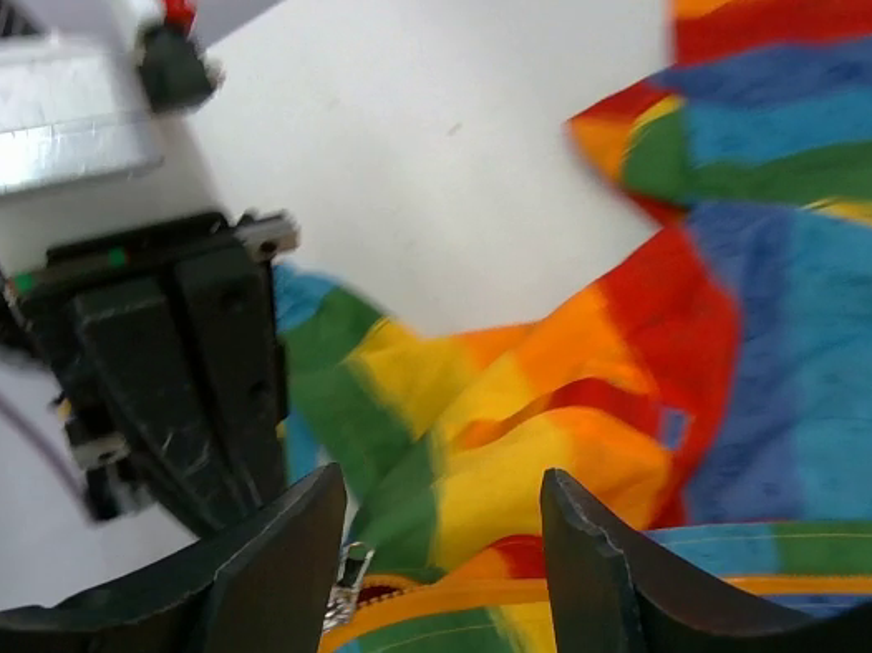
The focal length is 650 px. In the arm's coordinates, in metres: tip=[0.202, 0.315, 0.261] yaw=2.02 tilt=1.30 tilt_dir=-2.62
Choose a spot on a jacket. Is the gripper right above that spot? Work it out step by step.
Jacket: at (834, 365)
Spot straight below the gripper: (524, 560)
Offset right in the picture ≈ 0.145 m
Offset up in the picture ≈ 0.101 m
Picture right, in the arm's axes = (cos(yaw), sin(yaw)) = (cos(2.02), sin(2.02)) = (-0.434, 0.901)
Picture up, in the arm's axes = (-sin(yaw), cos(yaw)) = (-0.901, -0.434)
Move = offset right × picture right + offset up × picture up = 0.145 × (-0.434, 0.901) + 0.101 × (-0.901, -0.434) = (-0.154, 0.087) m
New position = tip + move = (0.202, 0.315) + (-0.154, 0.087) = (0.048, 0.402) m
Length of the move = √((-0.154)² + 0.087²) = 0.177 m
Lined up (within 0.02 m)? 0.177 ≥ 0.02, so no
